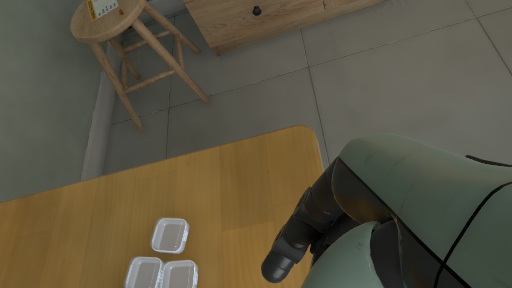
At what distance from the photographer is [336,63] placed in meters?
1.452

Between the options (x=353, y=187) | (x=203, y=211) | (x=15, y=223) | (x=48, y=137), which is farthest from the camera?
(x=48, y=137)

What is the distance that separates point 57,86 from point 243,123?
709 millimetres

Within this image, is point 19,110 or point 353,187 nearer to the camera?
point 353,187

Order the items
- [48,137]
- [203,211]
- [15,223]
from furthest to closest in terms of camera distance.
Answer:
[48,137]
[15,223]
[203,211]

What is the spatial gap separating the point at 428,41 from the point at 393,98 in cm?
26.9

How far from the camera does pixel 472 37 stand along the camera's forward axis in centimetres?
131.5

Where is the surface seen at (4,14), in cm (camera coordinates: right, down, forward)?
(-83.6, -43.0, 128.3)

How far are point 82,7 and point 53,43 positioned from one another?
0.699 feet

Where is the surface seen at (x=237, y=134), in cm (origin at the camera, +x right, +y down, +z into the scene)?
(-6.9, -3.5, 143.1)

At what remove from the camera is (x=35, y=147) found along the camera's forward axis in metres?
1.271

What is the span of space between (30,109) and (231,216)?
3.820 ft

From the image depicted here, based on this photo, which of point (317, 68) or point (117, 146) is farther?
point (117, 146)

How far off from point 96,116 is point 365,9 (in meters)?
1.185

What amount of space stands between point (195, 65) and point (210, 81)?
14.3 cm

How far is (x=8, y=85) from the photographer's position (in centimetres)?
122.8

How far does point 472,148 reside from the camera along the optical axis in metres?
1.119

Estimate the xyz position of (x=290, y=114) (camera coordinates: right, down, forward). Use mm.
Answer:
(125, -107, 1398)

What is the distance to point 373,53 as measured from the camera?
141.9 cm

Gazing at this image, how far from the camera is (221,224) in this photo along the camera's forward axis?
0.401 m

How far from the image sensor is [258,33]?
5.314 ft

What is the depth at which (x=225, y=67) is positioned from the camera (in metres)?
1.641
